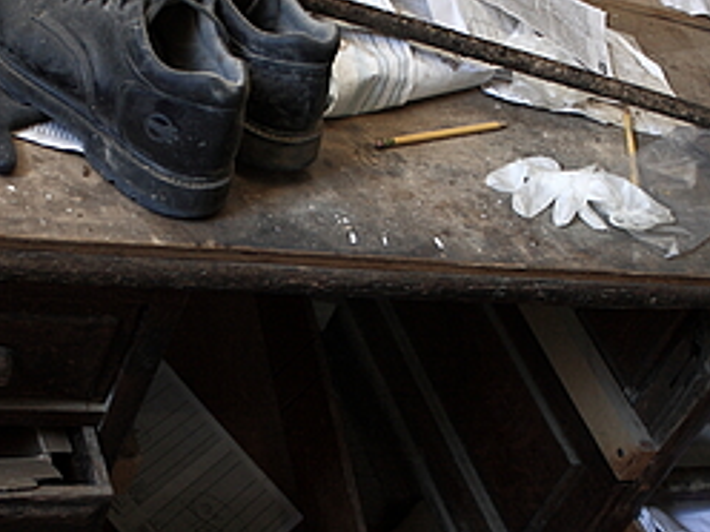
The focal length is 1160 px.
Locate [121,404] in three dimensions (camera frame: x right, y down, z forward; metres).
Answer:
(-0.23, 0.14, 1.11)

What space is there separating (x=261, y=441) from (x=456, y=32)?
0.76 metres

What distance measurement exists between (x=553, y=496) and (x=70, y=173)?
98 cm

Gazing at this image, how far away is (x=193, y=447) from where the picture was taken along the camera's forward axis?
1.71 m

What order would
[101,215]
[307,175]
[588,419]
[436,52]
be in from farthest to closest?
[588,419] > [436,52] > [307,175] > [101,215]

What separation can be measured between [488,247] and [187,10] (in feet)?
1.18

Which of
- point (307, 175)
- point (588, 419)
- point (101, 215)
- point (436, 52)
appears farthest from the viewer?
point (588, 419)

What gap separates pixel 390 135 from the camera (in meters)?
1.23

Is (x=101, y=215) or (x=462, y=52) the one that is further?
(x=462, y=52)

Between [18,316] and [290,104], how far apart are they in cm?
30

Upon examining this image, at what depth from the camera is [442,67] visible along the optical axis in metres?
1.32

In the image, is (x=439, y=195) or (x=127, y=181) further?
(x=439, y=195)

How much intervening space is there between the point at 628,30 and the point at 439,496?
81cm

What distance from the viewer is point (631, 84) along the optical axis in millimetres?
1418

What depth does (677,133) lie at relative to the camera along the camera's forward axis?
4.74 feet

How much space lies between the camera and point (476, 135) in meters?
1.31

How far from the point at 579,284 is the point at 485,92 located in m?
0.34

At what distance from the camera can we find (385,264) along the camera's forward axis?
105 cm

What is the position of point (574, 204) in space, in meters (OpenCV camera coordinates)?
(0.23, -0.06, 1.23)

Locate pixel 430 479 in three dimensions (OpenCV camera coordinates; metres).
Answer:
(0.13, 0.36, 1.96)

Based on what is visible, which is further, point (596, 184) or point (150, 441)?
point (150, 441)

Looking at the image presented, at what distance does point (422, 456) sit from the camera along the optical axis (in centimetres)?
198

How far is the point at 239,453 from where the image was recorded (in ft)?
5.66
